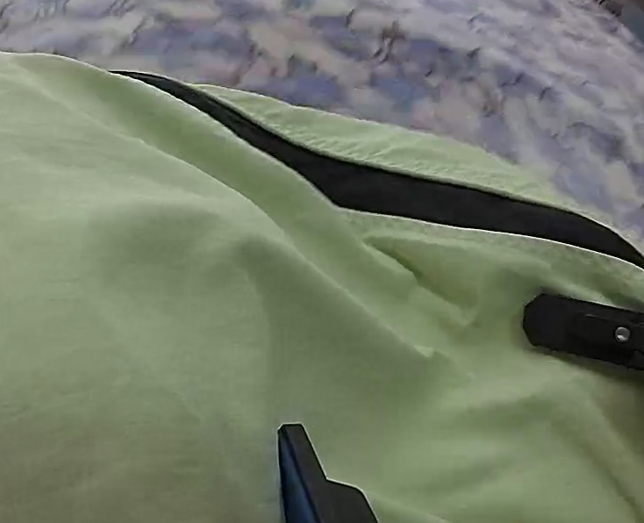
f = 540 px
Question: What is the distance between the camera and point (x=543, y=210)?
a) 14.5 inches b) 22.9 inches c) 5.8 inches d) 9.2 inches
Answer: d

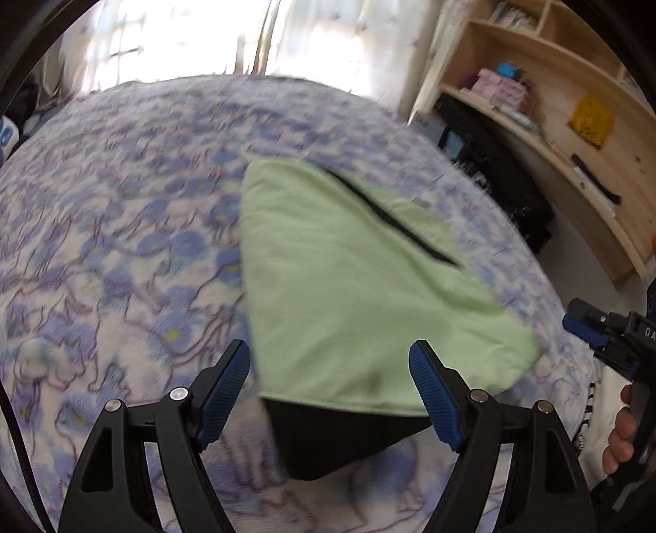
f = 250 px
Question: What is the distance between the camera and the folded green jacket located at (x=353, y=295)?
a) 3.7 inches b) 1.8 inches c) 7.7 inches d) 0.9 inches
Answer: c

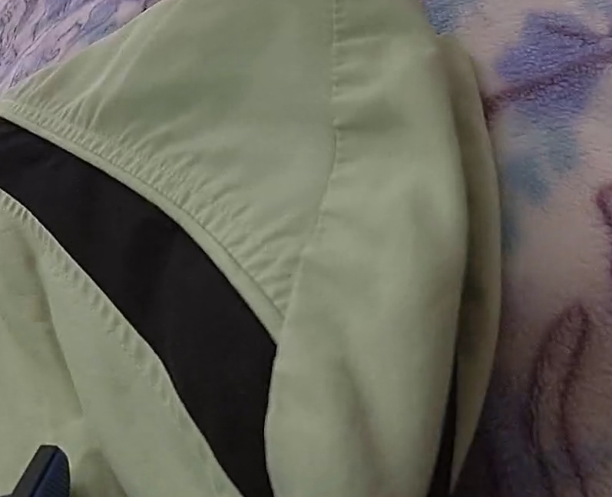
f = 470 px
Question: What is the distance between the camera and point (x=192, y=206)?
a) 0.6 inches b) 4.1 inches c) 2.1 inches d) 1.1 inches
Answer: b

